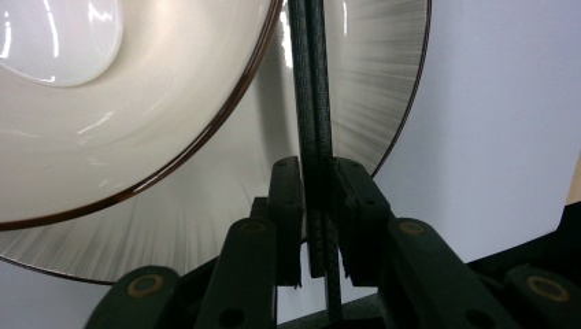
Taking 300 millimetres as the threshold, is the ribbed plate at (373, 82) beyond it from the camera? True or false?
Answer: false
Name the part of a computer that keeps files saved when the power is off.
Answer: The storage drive
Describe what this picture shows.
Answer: A black gripper is seen above two stacked pale dishes with dark rims on a white surface, with a glossy white rounded object in the upper one.
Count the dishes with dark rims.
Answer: There are two dishes with dark rims.
